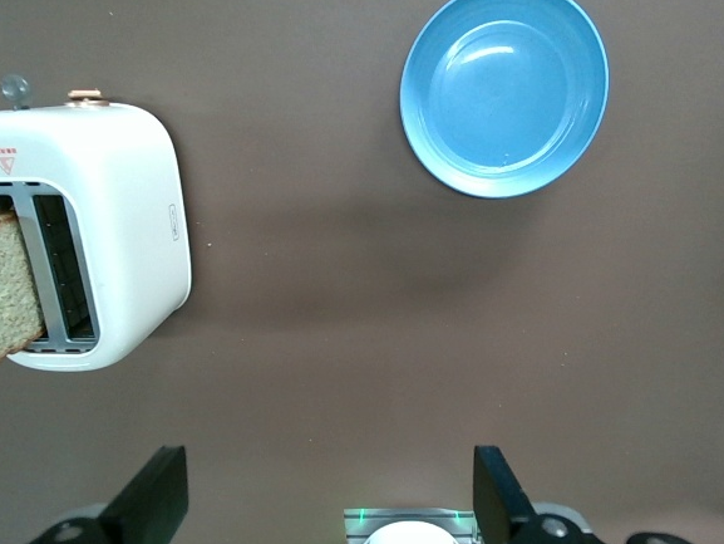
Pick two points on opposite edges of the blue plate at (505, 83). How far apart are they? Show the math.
Real size ~ 19.6 cm
Opposite edges: (400, 88), (607, 88)
Apparent size = 607 - 400 = 207 px
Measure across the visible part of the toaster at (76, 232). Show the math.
Real size ~ 21.9 cm
Opposite edges: (47, 107), (107, 365)
Apparent size = sqrt((107 - 47)**2 + (365 - 107)**2) = 265 px
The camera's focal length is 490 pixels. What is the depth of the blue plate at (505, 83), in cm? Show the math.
Distance = focal length * real size / apparent size = 490 * 19.6 / 207 = 46.4 cm
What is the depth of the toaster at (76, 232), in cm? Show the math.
Distance = focal length * real size / apparent size = 490 * 21.9 / 265 = 40.5 cm
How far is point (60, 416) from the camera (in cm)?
64.6
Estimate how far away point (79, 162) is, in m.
0.37
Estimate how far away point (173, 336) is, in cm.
59.7
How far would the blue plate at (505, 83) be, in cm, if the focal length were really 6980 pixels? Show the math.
Distance = focal length * real size / apparent size = 6980 * 19.6 / 207 = 660.9 cm
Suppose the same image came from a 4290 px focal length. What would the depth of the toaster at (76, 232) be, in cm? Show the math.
Distance = focal length * real size / apparent size = 4290 * 21.9 / 265 = 354.5 cm
